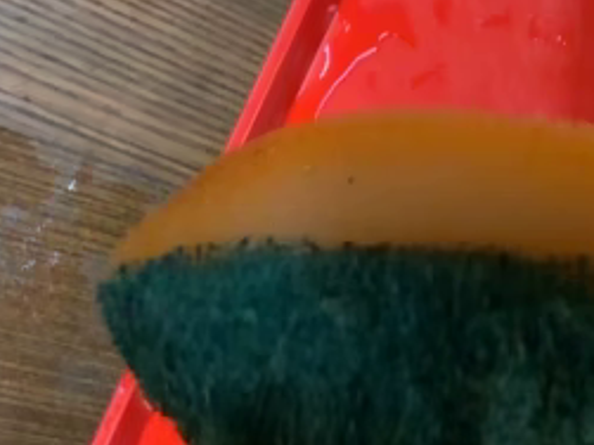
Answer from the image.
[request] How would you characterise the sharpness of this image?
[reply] Rather soft and slightly blurry
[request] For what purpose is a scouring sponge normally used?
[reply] Scrubbing and cleaning surfaces
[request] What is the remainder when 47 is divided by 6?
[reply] The remainder is 5.
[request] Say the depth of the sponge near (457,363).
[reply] approx. 6.3 cm
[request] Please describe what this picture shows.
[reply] A sponge with an orange-yellow layer and a dark green scouring layer is seen close up above a wet red tray on a brown, wood-grained surface.
